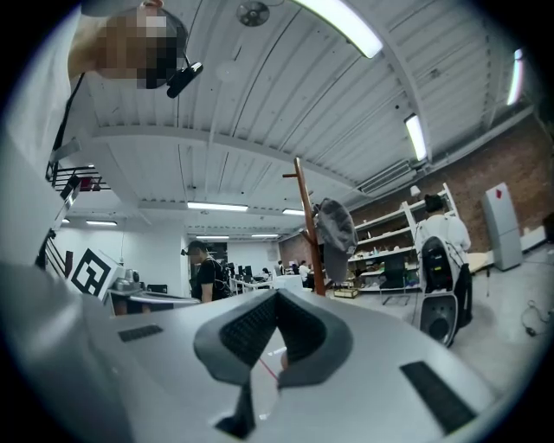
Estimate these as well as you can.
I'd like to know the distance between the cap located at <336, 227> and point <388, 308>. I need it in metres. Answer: My estimate is 2.66 m.
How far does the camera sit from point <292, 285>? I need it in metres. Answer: The depth is 1.86 m.
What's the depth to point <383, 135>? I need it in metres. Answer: 1.61 m or so.
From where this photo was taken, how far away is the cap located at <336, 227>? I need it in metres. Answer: It's about 0.39 m away.
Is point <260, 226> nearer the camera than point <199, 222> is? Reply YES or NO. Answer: NO
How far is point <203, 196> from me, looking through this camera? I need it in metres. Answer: It's 2.72 m away.
